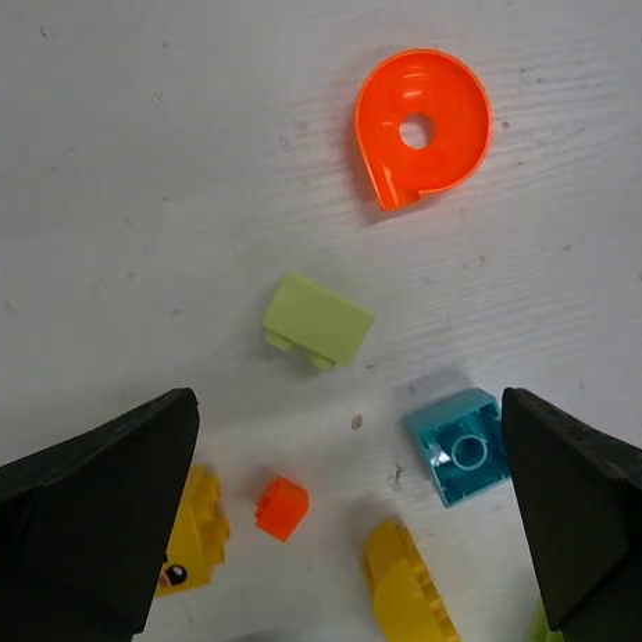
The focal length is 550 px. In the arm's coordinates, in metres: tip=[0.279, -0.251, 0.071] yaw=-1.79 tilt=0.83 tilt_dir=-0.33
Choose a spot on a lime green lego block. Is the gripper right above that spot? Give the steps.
Lime green lego block: pixel (309, 316)
Spot straight below the gripper: (331, 374)
Offset right in the image ≈ -0.009 m
Offset up in the image ≈ 0.023 m
Image right, in the arm's axes = (cos(yaw), sin(yaw)) = (cos(-1.79), sin(-1.79)) = (-0.217, -0.976)
Image up, in the arm's axes = (-sin(yaw), cos(yaw)) = (0.976, -0.217)
Move = offset right * image right + offset up * image up = -0.009 * (-0.217, -0.976) + 0.023 * (0.976, -0.217) = (0.024, 0.004) m
New position = tip + move = (0.279, -0.251) + (0.024, 0.004) = (0.303, -0.247) m
Distance to move = sqrt(0.024^2 + 0.004^2) = 0.024 m
Lined up (within 0.02 m)? 0.024 >= 0.02, so no
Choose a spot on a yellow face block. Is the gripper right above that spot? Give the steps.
Yellow face block: pixel (200, 534)
Spot straight below the gripper: (331, 374)
Offset right in the image ≈ -0.045 m
Offset up in the image ≈ -0.050 m
Image right, in the arm's axes = (cos(yaw), sin(yaw)) = (cos(-1.79), sin(-1.79)) = (-0.217, -0.976)
Image up, in the arm's axes = (-sin(yaw), cos(yaw)) = (0.976, -0.217)
Move = offset right * image right + offset up * image up = -0.045 * (-0.217, -0.976) + (-0.050) * (0.976, -0.217) = (-0.039, 0.055) m
New position = tip + move = (0.279, -0.251) + (-0.039, 0.055) = (0.240, -0.196) m
Distance to move = sqrt((-0.039)^2 + 0.055^2) = 0.067 m
Lined up (within 0.02 m)? 0.067 >= 0.02, so no
